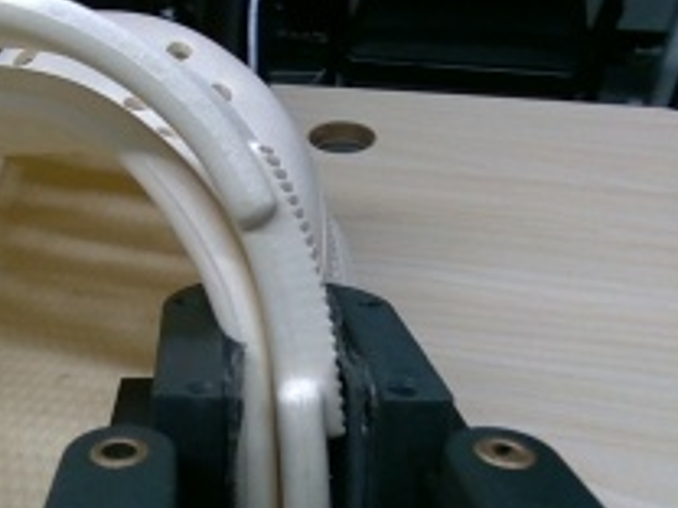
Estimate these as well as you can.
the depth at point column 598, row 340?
Somewhere near 38.0 cm.
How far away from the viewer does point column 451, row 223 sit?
Looks like 45.7 cm.
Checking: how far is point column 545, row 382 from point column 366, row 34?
It's about 103.6 cm.
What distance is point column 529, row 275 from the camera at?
42.0 cm, roughly.
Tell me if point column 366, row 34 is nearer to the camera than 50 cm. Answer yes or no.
no
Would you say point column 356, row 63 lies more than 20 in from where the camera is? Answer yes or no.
yes
